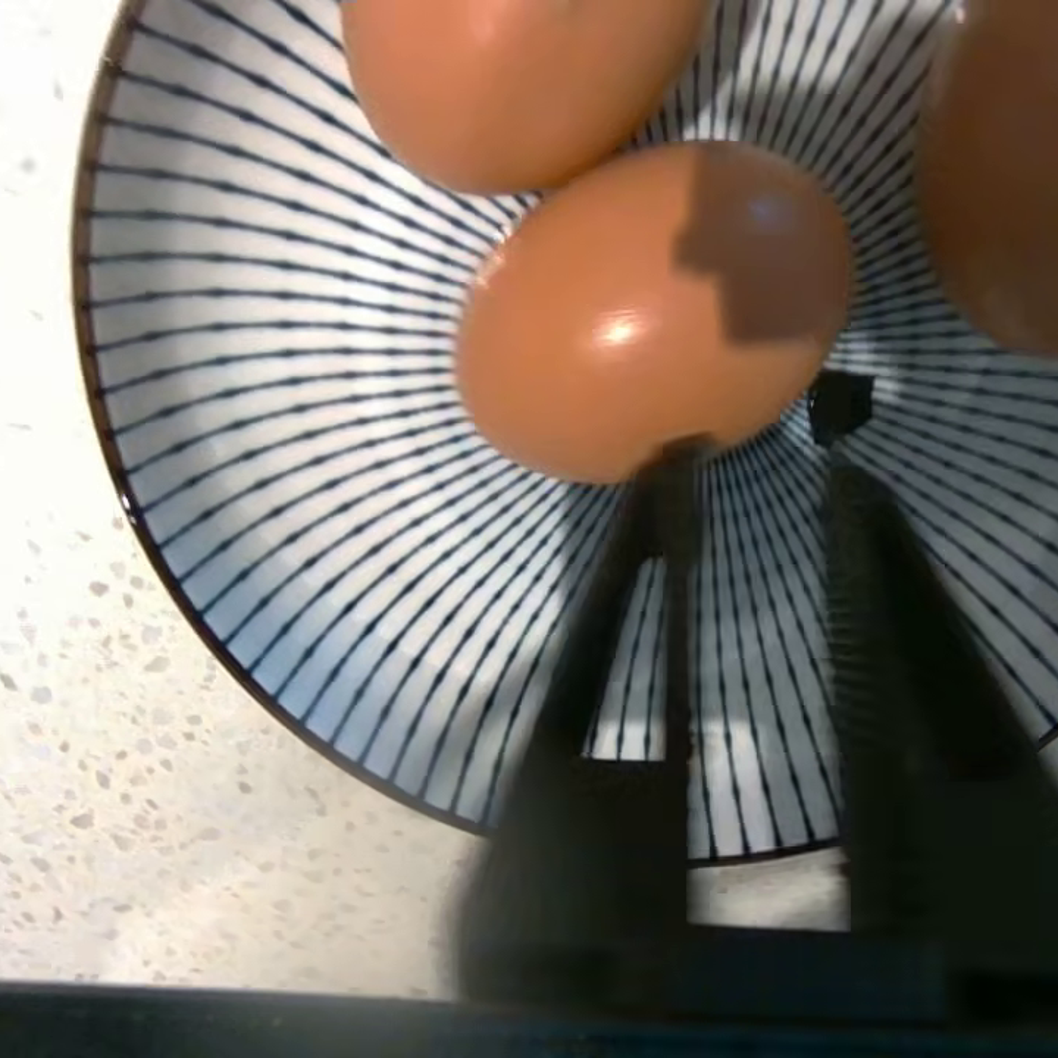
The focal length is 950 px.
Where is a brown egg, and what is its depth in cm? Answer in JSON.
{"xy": [659, 299], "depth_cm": 11.2}
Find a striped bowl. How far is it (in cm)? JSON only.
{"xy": [372, 556], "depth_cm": 16.9}
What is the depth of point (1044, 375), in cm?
16.8
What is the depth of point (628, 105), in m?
0.116
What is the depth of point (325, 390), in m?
0.157
